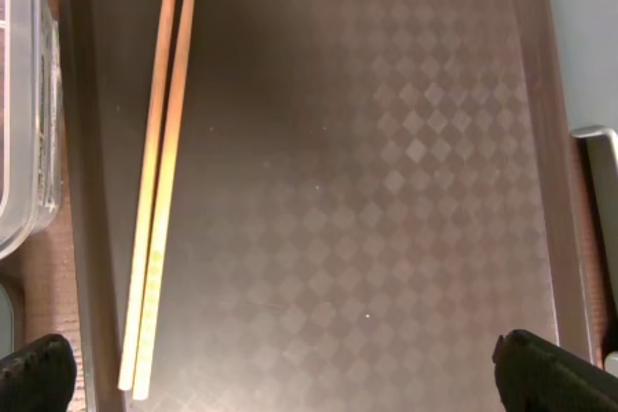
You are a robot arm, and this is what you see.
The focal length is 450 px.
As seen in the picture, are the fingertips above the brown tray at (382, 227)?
No.

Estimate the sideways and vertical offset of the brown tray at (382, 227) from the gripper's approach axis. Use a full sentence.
The in-plane displacement from the gripper axis to the brown tray at (382, 227) amounts to 5.8 centimetres to the right and 6.0 centimetres down.

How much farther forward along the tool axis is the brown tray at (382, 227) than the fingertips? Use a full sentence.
The remaining forward travel before the fingers are even with the brown tray at (382, 227) is 16.0 centimetres.

